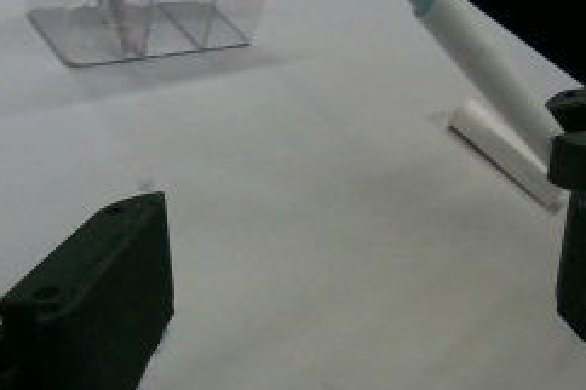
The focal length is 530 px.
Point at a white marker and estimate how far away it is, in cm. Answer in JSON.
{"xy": [446, 15], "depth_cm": 14.3}
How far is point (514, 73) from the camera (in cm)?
16.2
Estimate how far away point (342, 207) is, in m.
0.277
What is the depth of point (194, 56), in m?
0.329
